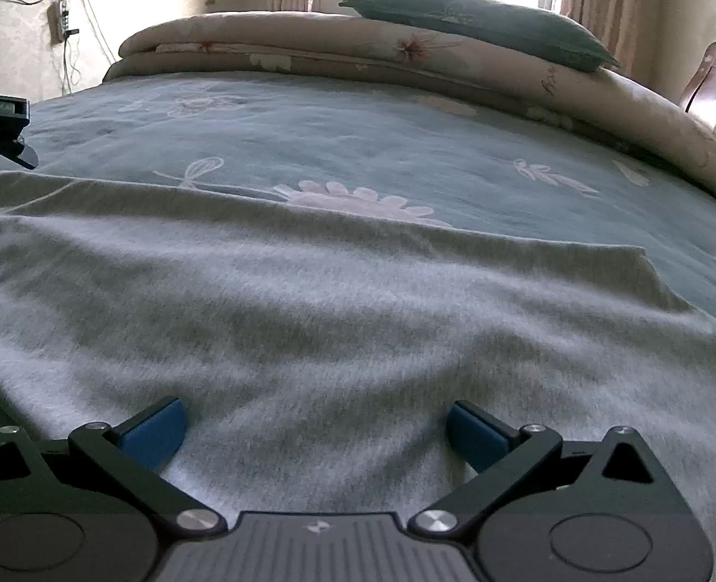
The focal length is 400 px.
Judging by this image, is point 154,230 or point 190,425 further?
point 154,230

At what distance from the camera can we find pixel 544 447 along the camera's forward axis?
0.08 m

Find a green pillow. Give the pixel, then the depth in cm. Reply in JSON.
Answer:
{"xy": [484, 22], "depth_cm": 79.2}

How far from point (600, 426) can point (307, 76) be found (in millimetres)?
1003

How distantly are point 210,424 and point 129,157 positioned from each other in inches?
13.64

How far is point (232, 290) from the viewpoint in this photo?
0.627 ft

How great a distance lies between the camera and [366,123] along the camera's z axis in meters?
0.52

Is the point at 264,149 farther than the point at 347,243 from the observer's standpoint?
Yes

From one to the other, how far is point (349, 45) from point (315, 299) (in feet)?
3.00

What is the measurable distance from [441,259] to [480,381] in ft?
0.31

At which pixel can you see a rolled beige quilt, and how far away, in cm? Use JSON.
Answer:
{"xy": [386, 55], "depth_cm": 85.3}

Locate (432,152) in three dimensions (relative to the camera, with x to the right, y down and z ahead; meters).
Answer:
(0.089, -0.161, 0.450)

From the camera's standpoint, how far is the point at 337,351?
168 mm

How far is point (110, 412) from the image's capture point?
0.429 feet

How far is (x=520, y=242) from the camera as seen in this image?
252mm

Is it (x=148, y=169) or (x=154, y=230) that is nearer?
(x=154, y=230)

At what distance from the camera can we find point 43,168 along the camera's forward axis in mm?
349

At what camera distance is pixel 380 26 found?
84.2cm

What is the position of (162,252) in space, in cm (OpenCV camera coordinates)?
(-10.9, -2.2, 20.9)
